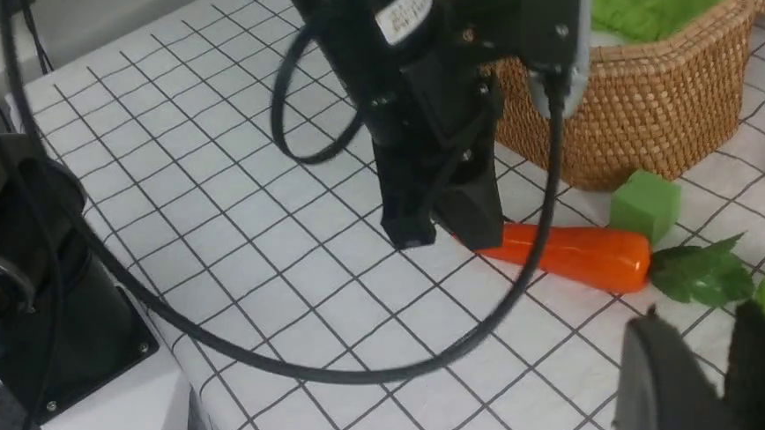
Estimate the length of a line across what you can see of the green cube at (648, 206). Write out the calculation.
Actual span ≈ 4.8 cm
Edges: (614, 192), (677, 218)
Span in the image = √((677 - 614)² + (218 - 192)²) = 68 px
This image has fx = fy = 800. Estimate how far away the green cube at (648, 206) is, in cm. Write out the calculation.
Distance = focal length · actual span / span in the image = 800 · 4.8 / 68 = 56.5 cm
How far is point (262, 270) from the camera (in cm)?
62.7
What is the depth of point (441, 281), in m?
0.587
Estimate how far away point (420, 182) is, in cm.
38.7
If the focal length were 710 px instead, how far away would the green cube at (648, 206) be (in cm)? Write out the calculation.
Distance = focal length · actual span / span in the image = 710 · 4.8 / 68 = 50.1 cm
